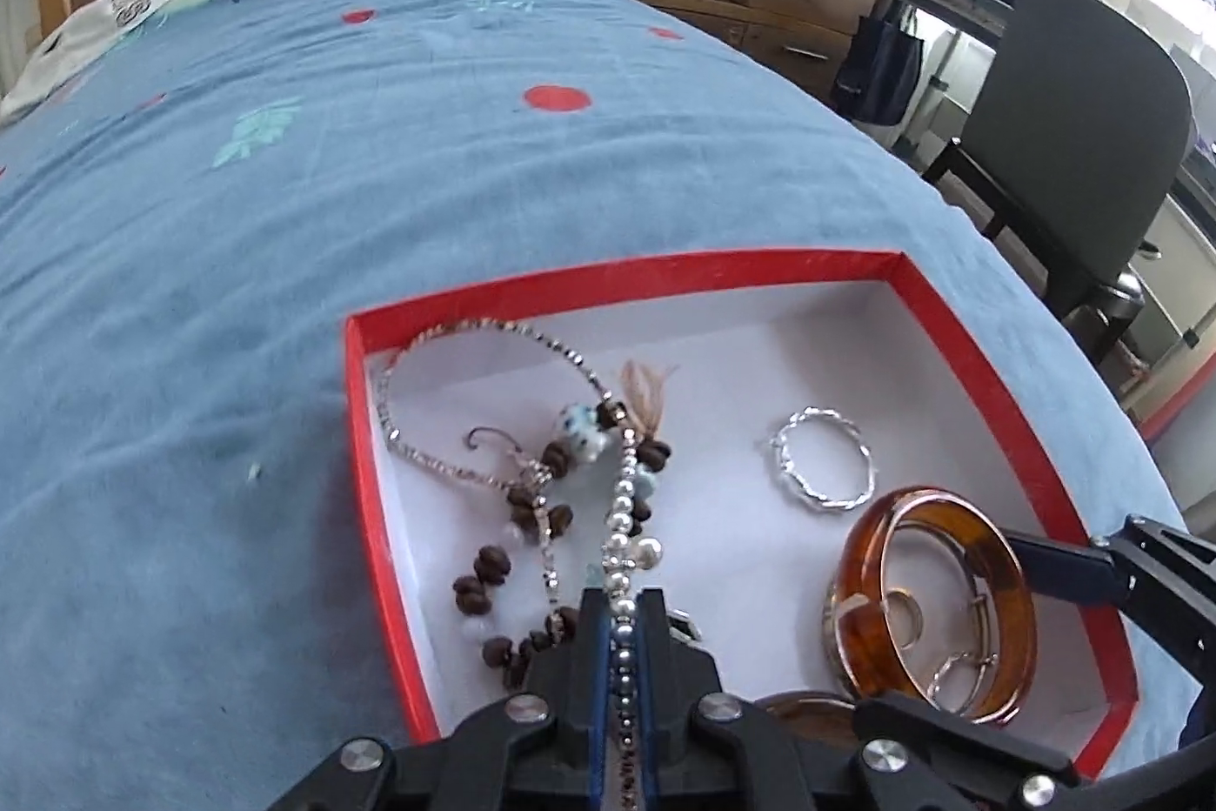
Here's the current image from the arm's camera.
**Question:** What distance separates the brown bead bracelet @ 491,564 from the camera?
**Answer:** 13.0 centimeters

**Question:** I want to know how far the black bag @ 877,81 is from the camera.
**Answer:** 109.6 centimeters

